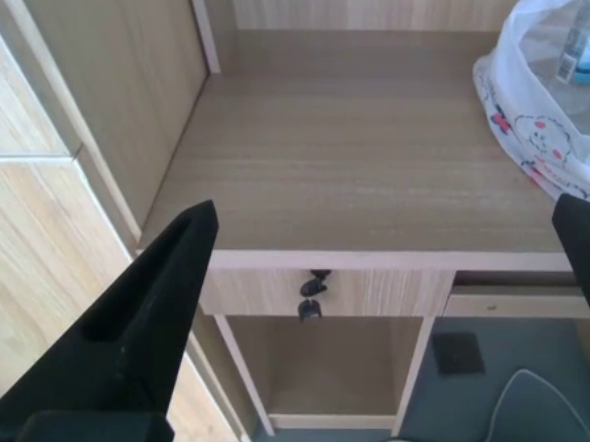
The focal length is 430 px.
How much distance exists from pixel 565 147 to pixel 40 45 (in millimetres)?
441

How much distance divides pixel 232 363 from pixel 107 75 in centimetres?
51.3

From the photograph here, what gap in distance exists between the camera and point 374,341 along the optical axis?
3.109 ft

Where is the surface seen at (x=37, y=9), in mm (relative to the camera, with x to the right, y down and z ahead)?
(-165, -137, 304)

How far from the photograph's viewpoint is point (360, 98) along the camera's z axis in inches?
22.96

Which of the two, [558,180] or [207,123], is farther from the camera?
[207,123]

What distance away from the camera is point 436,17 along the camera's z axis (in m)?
0.678

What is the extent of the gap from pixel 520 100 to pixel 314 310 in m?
0.320

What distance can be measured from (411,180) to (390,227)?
75mm

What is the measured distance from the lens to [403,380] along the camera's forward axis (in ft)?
2.473

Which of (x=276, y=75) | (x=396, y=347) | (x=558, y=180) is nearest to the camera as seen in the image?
(x=558, y=180)

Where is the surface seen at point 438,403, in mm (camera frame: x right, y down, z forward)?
(343, 436, 991)

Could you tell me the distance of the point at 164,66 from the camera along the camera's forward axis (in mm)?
502

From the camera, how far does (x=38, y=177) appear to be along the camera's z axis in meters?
0.376

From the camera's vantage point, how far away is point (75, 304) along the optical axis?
0.515 meters

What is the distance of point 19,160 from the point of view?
0.364 m

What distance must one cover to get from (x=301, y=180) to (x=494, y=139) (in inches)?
9.63

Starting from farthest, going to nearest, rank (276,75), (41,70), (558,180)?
(276,75), (558,180), (41,70)

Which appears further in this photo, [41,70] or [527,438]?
[527,438]

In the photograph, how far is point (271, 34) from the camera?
27.90 inches

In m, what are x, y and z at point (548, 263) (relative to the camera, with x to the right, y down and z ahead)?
(0.251, 0.042, 0.404)

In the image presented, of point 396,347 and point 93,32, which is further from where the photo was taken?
point 396,347

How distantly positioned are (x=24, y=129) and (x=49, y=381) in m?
0.323
